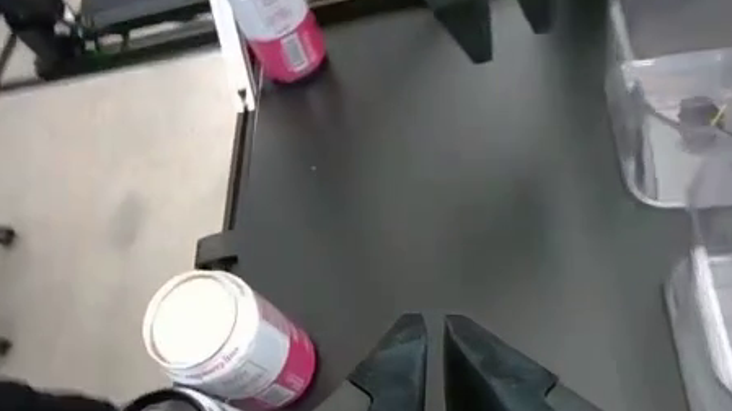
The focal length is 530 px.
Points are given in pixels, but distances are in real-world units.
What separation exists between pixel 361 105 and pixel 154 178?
1.241 metres

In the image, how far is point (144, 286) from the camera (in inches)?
54.54

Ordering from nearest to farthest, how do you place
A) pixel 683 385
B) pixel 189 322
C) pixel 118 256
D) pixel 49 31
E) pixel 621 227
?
pixel 189 322, pixel 683 385, pixel 621 227, pixel 49 31, pixel 118 256

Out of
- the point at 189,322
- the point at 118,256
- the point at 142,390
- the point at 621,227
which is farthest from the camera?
the point at 118,256

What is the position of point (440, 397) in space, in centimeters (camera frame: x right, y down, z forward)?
(5.0, 12.8, 34.4)

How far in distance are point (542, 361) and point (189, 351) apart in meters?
0.222

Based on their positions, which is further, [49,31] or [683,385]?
[49,31]

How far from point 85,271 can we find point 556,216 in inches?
55.44

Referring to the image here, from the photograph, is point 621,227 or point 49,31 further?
point 49,31

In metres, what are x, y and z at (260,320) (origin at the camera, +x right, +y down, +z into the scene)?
(-0.058, 0.063, 0.287)

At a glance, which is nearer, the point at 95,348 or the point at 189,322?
the point at 189,322

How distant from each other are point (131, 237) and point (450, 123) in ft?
4.133

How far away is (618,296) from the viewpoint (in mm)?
352

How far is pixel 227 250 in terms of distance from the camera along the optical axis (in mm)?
443

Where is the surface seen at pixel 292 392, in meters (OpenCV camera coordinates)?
(-0.049, 0.125, 0.347)

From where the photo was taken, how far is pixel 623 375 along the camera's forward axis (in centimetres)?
32.5

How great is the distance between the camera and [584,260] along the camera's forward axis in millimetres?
371

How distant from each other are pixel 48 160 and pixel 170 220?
56.5 centimetres

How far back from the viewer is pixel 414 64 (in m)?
0.507

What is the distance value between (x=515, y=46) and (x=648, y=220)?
0.205 m

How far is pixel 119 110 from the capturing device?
1.772m

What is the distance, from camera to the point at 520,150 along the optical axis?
0.431 metres

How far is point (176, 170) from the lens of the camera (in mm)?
1571
